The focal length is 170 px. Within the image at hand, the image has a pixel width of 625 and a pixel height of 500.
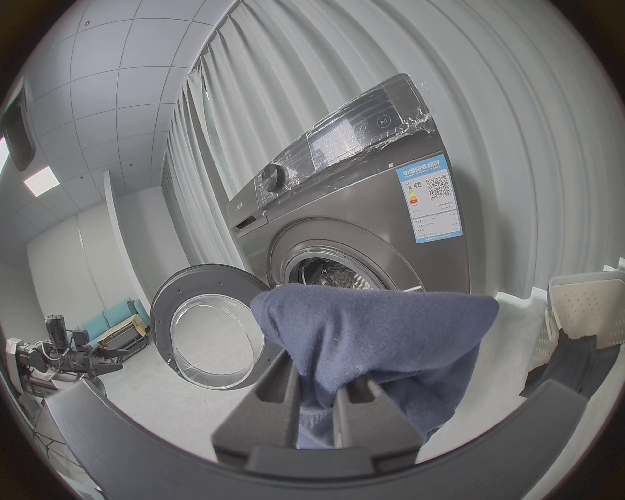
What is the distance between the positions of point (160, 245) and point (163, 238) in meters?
0.178

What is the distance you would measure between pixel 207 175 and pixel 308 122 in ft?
3.464

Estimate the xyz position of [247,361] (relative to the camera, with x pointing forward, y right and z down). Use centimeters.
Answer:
(48.7, -22.3, 38.4)

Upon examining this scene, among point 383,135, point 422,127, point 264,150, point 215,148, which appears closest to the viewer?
point 422,127

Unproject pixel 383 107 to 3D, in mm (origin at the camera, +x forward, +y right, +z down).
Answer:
(176, 95, -191)

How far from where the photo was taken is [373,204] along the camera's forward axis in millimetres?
247

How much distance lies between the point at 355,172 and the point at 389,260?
153mm

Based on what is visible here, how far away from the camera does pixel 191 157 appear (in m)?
1.398

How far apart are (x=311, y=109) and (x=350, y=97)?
0.744 feet

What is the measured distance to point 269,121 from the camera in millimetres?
911

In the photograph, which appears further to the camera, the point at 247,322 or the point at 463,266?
the point at 247,322

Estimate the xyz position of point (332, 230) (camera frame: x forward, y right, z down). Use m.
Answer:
(0.324, 0.037, -0.036)

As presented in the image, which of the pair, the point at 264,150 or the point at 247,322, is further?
the point at 264,150

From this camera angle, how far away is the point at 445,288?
0.725 ft

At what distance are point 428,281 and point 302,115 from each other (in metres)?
0.998

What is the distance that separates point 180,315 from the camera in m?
0.402

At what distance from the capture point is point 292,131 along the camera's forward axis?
875 millimetres

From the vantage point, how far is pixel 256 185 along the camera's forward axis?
393mm

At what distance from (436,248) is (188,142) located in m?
2.187

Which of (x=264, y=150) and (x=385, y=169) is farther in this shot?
(x=264, y=150)

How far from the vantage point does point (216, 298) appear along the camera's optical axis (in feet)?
1.467

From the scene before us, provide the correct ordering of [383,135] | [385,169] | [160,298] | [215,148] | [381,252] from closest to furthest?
1. [383,135]
2. [385,169]
3. [381,252]
4. [160,298]
5. [215,148]

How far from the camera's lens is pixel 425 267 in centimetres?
23.2
